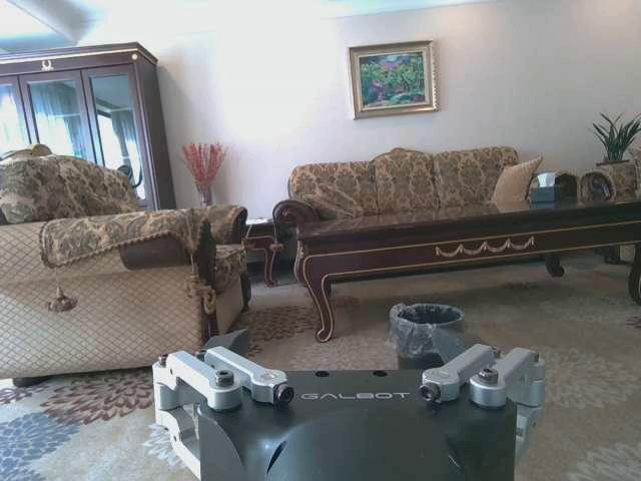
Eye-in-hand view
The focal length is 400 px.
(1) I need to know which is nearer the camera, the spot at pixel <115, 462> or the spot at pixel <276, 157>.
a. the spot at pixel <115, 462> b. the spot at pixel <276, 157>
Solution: a.
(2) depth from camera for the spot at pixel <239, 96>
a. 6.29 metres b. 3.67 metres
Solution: b.
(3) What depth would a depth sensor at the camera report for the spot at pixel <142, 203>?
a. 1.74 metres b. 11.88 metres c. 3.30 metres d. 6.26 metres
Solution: c.
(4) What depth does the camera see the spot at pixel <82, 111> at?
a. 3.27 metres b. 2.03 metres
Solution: a.
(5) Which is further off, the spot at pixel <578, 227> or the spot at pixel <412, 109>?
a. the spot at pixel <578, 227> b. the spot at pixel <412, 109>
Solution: b.
